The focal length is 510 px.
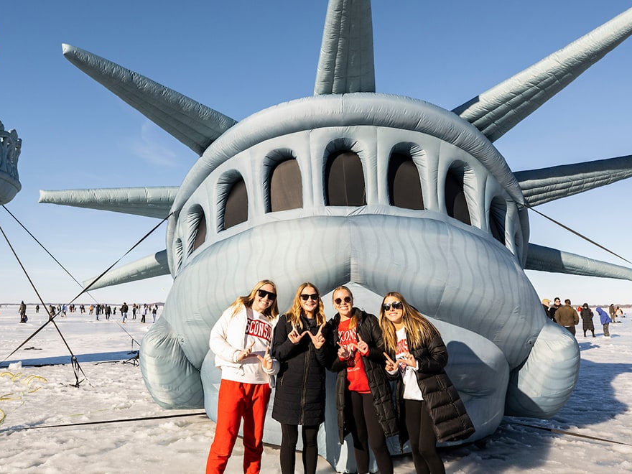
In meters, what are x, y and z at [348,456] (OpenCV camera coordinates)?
(0.25, 1.74, 4.10)

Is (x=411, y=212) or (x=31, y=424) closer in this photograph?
(x=411, y=212)

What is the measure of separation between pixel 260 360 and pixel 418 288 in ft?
4.72

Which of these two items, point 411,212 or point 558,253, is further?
point 558,253

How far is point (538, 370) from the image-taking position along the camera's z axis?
490 centimetres

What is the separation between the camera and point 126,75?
17.4 ft

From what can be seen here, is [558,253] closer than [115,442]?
No

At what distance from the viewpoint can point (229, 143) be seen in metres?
5.31

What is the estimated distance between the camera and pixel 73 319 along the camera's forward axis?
46734 millimetres

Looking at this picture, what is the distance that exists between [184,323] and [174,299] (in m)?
0.35

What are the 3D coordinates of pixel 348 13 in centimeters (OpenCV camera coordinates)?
(28, -197, 455)

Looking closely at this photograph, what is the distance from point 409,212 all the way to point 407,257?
2.04 ft

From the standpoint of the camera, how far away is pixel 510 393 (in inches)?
201

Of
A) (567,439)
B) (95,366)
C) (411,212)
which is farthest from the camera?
(95,366)

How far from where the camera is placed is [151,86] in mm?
5473

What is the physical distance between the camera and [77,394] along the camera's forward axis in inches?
310

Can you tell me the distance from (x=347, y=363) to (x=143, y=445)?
100 inches

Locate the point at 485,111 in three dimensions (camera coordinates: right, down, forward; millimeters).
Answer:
(1841, -1380, 5826)

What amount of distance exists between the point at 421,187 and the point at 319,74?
151cm

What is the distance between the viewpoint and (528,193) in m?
6.82

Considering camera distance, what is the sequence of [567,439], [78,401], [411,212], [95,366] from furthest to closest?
[95,366] → [78,401] → [567,439] → [411,212]

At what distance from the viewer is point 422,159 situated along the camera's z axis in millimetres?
5037

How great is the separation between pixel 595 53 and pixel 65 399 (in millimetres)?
8026
